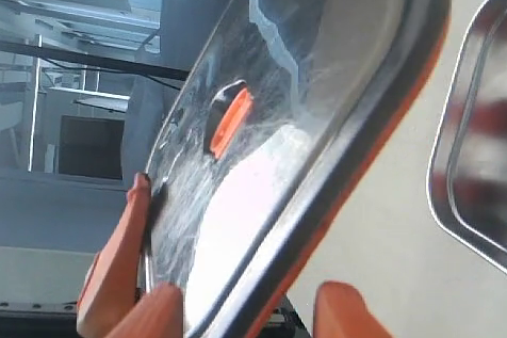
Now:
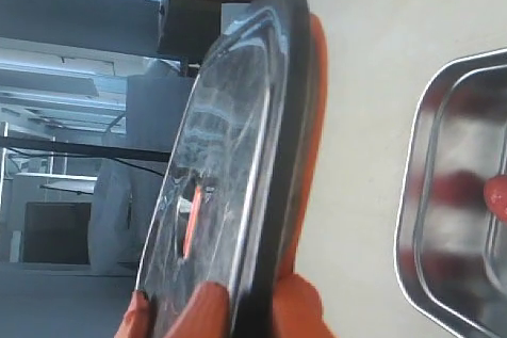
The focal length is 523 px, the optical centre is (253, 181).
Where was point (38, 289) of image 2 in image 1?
[73, 200]
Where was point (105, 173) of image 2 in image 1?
[138, 91]
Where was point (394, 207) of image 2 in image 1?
[431, 133]
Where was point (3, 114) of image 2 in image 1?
[37, 26]
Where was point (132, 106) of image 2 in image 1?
[167, 22]
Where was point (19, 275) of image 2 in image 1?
[55, 185]
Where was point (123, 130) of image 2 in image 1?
[155, 49]
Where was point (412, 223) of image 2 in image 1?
[449, 149]
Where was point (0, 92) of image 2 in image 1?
[34, 2]
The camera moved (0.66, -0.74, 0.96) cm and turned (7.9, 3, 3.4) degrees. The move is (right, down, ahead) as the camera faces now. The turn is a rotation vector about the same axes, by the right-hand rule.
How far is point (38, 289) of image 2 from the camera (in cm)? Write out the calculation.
Match in image 1: (73, 200)
Lens distortion: small
With the camera's turn undone = (73, 200) rotated by (-7.9, -3, -3.4) degrees = (42, 286)
Parallax in x = 42 − 38 = 4 px, too small to triangulate
Depth by eye ≈ 196.1 cm
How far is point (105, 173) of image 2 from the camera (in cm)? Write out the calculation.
Match in image 1: (138, 91)
Lens distortion: small
With the camera's turn undone = (138, 91) rotated by (-7.9, -3, -3.4) degrees = (108, 171)
Parallax in x = 108 − 105 = 3 px, too small to triangulate
Depth by eye ≈ 195.4 cm
